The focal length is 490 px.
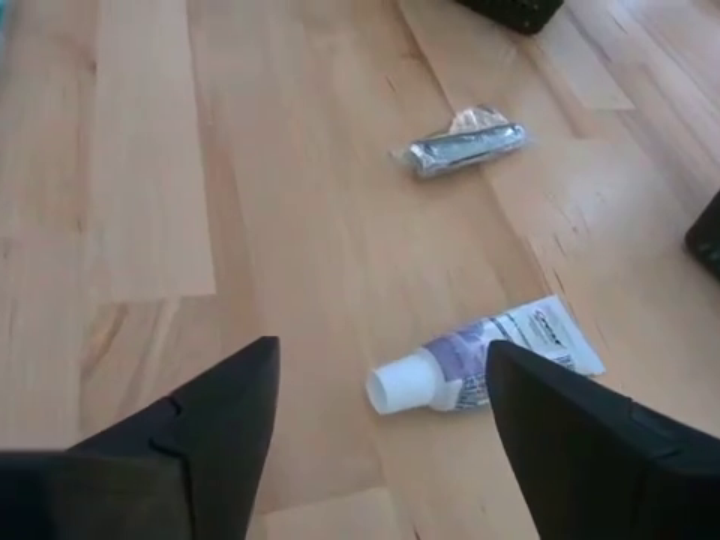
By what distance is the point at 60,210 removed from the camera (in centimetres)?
18.7

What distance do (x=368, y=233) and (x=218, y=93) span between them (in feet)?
0.355

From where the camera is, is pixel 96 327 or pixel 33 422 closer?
pixel 33 422

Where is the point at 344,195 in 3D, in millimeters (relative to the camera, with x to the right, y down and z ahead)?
(-7, -34, 222)

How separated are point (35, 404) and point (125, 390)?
26mm

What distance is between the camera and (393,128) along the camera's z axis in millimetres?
256

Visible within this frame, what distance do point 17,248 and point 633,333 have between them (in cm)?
25.1

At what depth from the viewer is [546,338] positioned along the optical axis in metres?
0.189

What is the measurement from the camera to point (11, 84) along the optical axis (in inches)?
8.55

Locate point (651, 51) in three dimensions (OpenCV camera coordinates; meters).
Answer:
(0.217, -0.163, 0.366)

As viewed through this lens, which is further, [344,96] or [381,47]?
[381,47]

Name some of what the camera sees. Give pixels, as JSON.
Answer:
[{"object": "tube", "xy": [480, 365]}]

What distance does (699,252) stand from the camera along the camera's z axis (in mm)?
243

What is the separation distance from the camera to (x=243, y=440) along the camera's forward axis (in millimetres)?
80

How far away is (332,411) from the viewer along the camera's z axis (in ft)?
0.545

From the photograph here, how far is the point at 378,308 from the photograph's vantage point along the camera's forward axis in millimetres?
193

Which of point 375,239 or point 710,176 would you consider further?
point 710,176

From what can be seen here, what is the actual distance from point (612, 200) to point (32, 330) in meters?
0.270
